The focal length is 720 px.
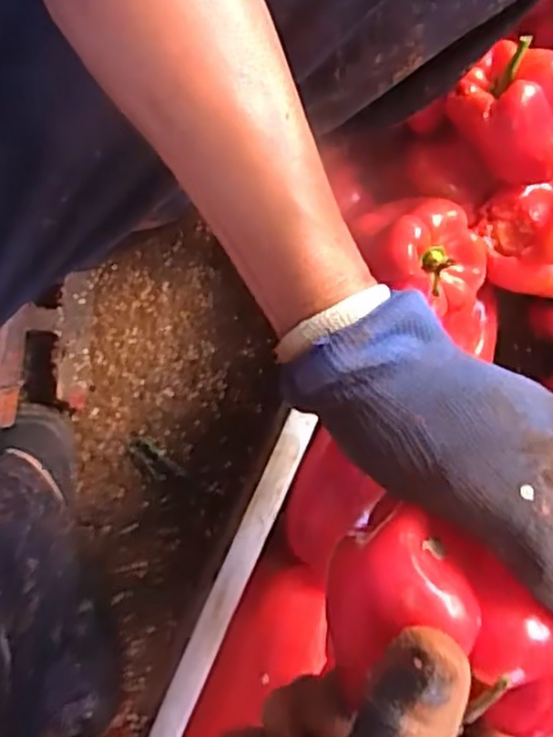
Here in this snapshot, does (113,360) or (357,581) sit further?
(113,360)

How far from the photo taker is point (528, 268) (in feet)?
1.867

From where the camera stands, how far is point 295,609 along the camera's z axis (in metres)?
0.430

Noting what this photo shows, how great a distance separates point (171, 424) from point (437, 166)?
0.332 m

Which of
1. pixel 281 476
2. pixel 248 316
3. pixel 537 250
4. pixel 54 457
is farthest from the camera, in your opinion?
pixel 248 316

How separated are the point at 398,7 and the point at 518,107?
24.4 centimetres

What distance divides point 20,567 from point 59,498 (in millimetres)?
82

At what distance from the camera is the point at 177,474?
68.5 centimetres

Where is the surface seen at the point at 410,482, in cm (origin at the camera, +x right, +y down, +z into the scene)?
(4.7, 3.6, 27.1)

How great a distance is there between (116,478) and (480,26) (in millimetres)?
520

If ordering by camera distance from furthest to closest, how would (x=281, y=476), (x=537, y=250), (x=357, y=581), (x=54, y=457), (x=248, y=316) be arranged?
(x=248, y=316), (x=54, y=457), (x=537, y=250), (x=281, y=476), (x=357, y=581)

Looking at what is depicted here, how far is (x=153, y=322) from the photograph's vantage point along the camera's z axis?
68.1 centimetres

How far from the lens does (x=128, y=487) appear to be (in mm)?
689

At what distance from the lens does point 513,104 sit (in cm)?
48.2

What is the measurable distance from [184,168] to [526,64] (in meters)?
0.324

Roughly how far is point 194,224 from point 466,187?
0.258 m

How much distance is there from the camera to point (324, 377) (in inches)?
11.09

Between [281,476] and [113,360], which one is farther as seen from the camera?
[113,360]

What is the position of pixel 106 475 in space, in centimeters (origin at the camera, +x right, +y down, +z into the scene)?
(-15.4, 8.7, 69.0)

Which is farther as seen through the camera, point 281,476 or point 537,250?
point 537,250

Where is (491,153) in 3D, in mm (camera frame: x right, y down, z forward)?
(163, -163, 521)

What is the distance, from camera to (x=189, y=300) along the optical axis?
2.227 feet

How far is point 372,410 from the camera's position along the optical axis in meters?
0.275
